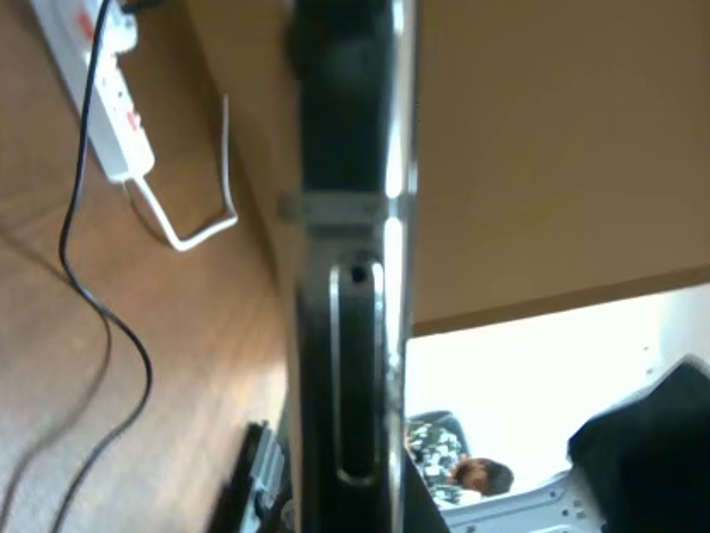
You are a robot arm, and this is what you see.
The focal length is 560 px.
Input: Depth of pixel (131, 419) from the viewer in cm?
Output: 43.6 cm
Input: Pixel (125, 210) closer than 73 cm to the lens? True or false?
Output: true
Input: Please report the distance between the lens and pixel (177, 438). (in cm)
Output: 49.5 cm
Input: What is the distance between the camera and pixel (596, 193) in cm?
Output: 85.1 cm
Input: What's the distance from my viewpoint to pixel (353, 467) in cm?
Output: 6.1 cm
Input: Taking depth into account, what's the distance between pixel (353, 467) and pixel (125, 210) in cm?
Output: 49.9 cm
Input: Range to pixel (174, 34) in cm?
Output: 74.5 cm
